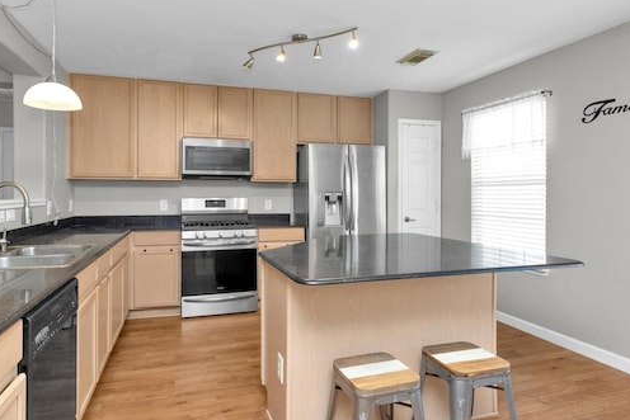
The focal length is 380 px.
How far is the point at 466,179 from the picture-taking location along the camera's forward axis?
13.8 ft

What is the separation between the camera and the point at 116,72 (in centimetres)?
366

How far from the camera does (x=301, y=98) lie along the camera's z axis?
14.5 feet

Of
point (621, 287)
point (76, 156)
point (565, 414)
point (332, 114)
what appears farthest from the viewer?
point (332, 114)

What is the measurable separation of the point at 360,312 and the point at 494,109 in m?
2.90

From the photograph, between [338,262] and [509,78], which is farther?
[509,78]

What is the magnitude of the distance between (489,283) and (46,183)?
3.45 meters

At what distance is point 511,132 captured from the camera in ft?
12.0

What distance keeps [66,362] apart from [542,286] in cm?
350

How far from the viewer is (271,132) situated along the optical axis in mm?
4290

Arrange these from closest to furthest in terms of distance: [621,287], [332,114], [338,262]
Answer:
[338,262], [621,287], [332,114]

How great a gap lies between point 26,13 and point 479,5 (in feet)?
9.70

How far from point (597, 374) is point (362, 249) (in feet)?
6.43

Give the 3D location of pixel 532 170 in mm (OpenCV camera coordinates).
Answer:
(1941, -354, 3493)

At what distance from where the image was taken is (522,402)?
2307mm

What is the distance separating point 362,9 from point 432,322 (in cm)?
198

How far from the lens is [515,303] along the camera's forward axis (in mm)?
3655

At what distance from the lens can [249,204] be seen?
15.1ft

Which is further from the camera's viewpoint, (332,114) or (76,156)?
(332,114)

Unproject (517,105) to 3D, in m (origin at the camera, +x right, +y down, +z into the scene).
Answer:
(1.86, -0.96, 3.59)

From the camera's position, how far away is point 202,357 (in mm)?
2849

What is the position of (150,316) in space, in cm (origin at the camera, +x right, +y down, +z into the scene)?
(-168, 108, 381)

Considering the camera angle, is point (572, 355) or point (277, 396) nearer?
point (277, 396)
